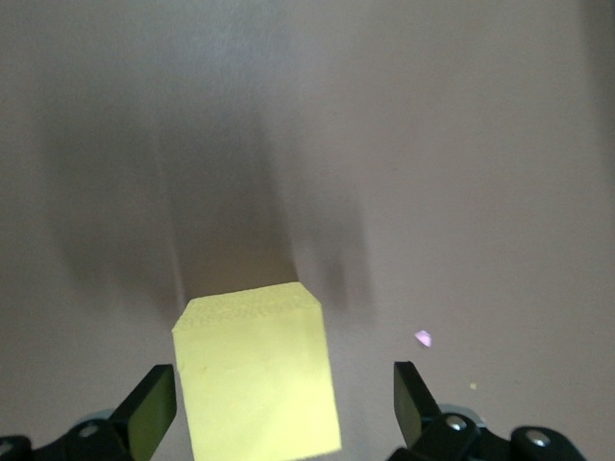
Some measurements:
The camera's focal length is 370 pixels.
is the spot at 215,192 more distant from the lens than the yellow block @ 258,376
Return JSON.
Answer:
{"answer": true}
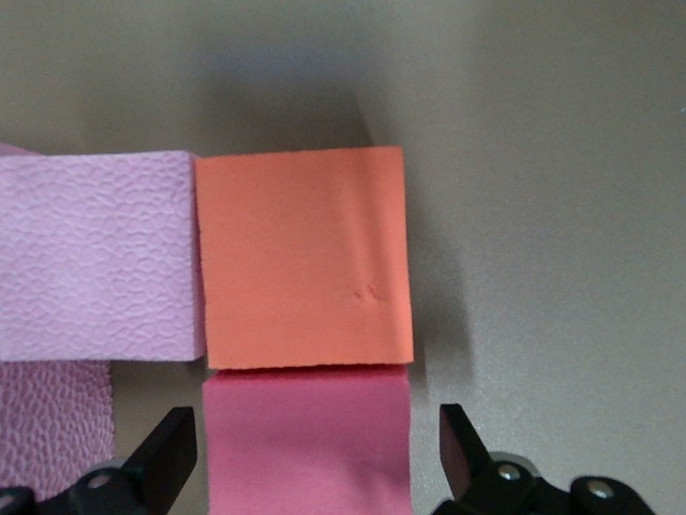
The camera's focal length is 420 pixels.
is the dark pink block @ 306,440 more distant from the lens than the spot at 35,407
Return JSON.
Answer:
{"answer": false}
